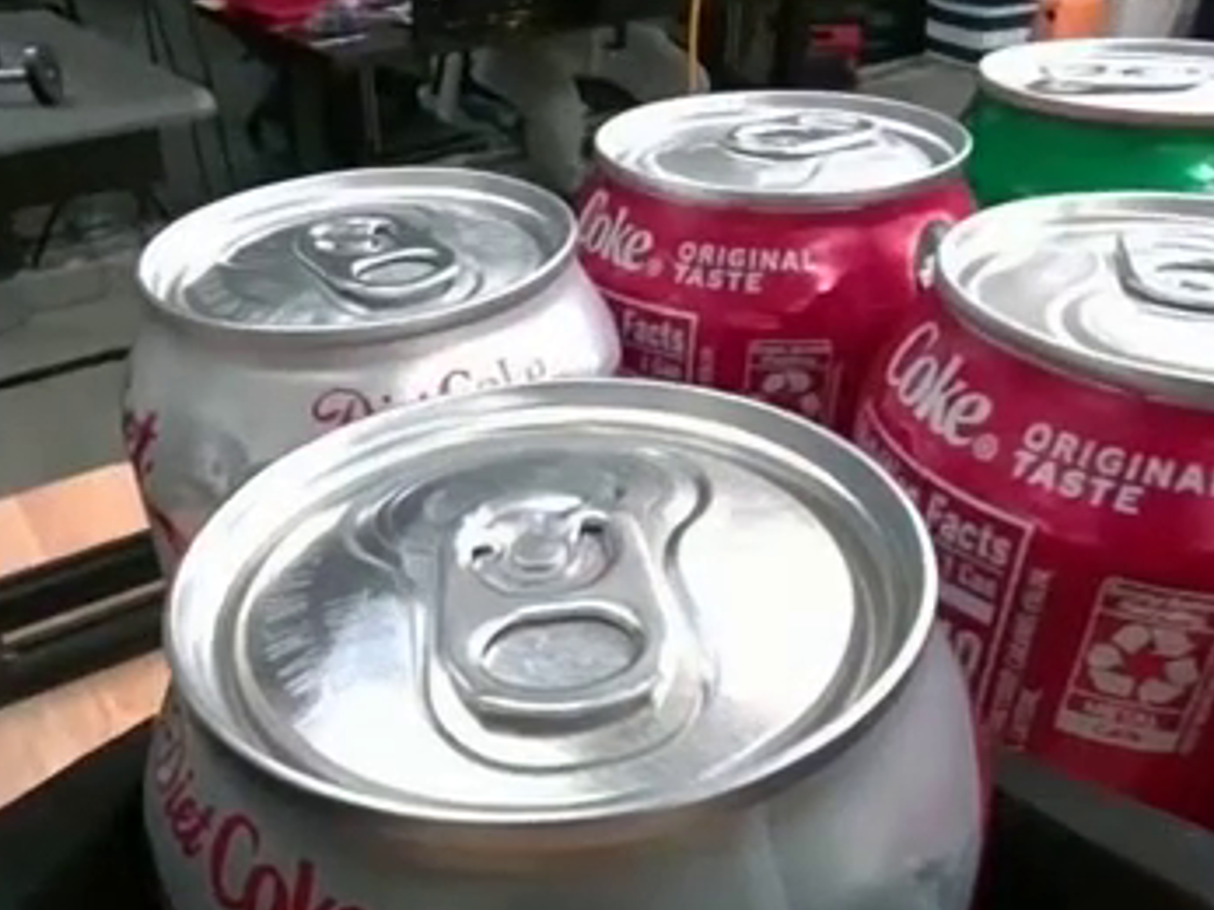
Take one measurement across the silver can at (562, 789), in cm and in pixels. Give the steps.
Actual size ≈ 6.0 cm
Edge pixels: (148, 789), (984, 789)
Size in pixels = 984 - 148 = 836 px
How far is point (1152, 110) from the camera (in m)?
0.167
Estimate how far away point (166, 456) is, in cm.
13.5
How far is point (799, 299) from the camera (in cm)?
15.0
